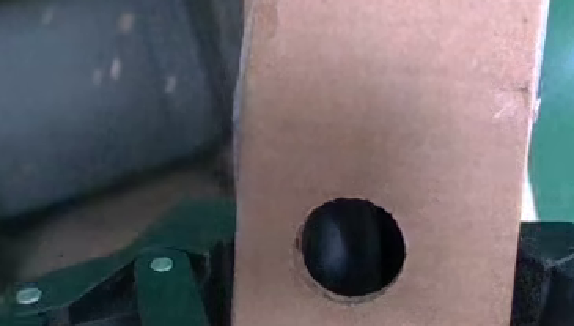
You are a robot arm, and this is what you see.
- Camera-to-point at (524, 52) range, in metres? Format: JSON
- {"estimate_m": 0.112}
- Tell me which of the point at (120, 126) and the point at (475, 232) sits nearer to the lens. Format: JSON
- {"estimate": "point at (475, 232)"}
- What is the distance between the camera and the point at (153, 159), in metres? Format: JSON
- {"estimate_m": 0.579}
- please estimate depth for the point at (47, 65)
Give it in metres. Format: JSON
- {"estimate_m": 0.541}
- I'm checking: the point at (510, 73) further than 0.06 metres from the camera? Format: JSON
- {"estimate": true}
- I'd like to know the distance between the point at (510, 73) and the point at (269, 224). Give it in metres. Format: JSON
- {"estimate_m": 0.048}
